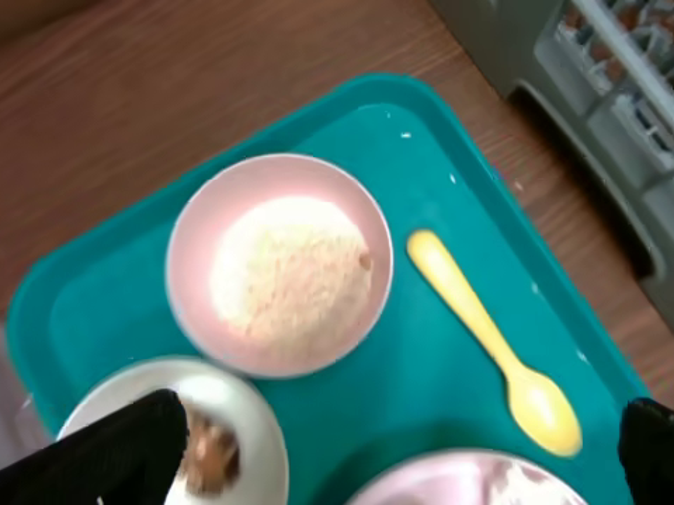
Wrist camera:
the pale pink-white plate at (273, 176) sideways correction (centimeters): left 7
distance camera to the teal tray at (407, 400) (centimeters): 28
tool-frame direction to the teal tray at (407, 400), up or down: down
